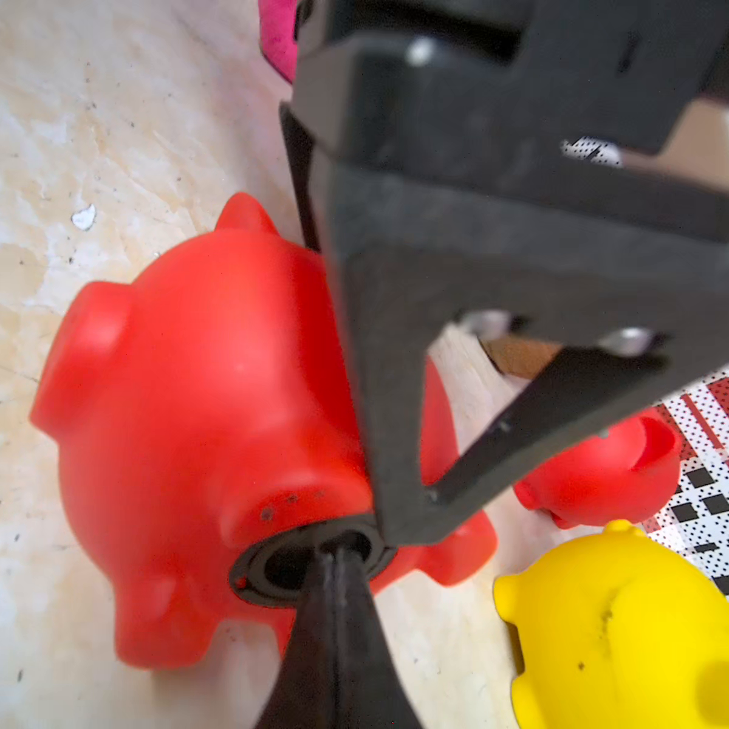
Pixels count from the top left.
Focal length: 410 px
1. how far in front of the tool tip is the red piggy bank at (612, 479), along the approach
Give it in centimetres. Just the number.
14.7
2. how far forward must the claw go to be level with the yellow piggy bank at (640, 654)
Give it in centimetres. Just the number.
4.3
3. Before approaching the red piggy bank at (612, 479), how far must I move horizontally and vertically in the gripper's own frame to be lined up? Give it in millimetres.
right 185 / down 99
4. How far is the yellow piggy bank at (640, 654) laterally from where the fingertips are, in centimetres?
right 13.4
